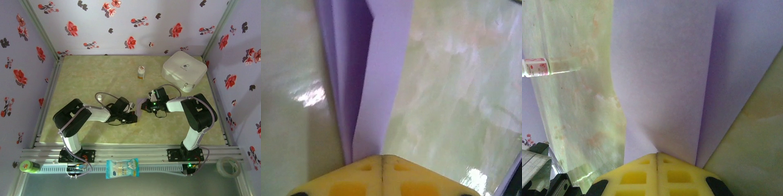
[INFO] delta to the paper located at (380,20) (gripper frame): 0.1 cm left, 4.9 cm up and 1.2 cm forward.
